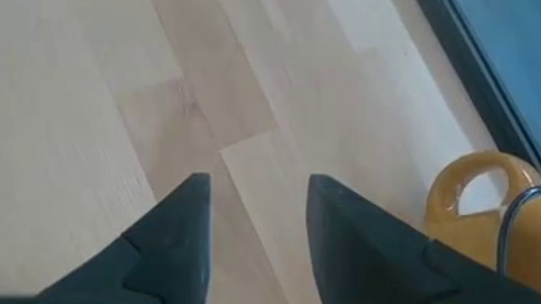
gap between jaw tips and the mug (cm)? Answer in a sentence.
=> That's about 21.0 centimeters.
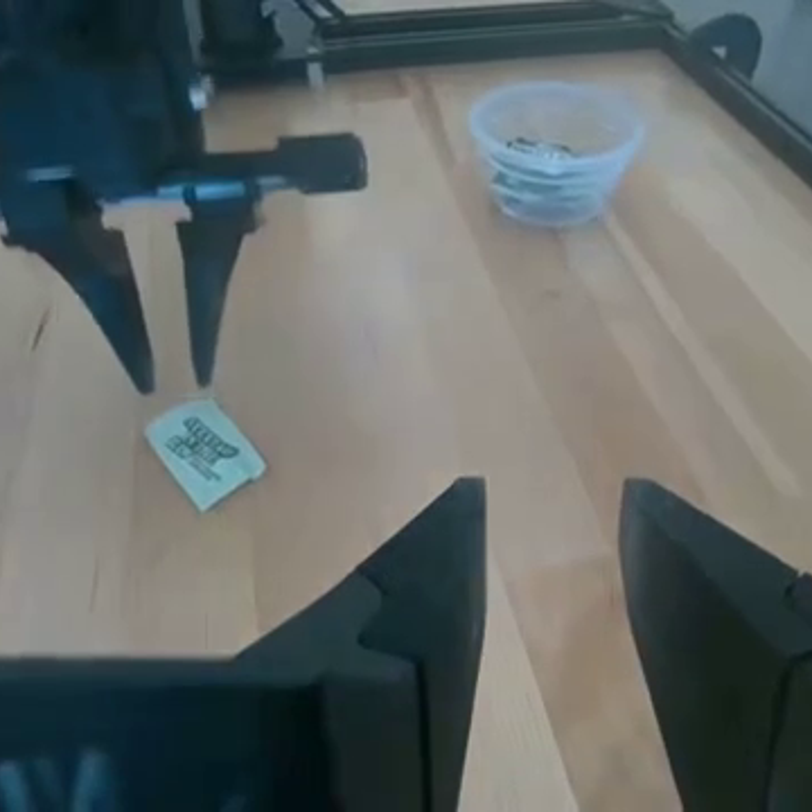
gap between jaw tips and the sachet (cm)? Answer in a sentence.
=> That's about 25.5 centimeters.
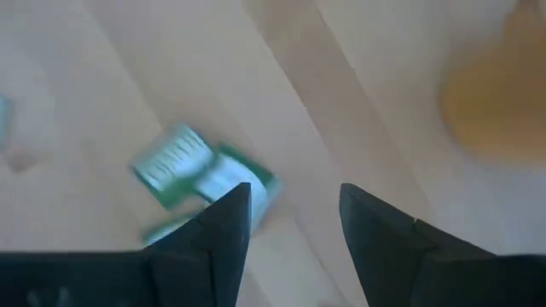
gap between jaw tips and the sachet seen at (206, 174) (cm)? Answer in a sentence.
=> That's about 9.6 centimeters.
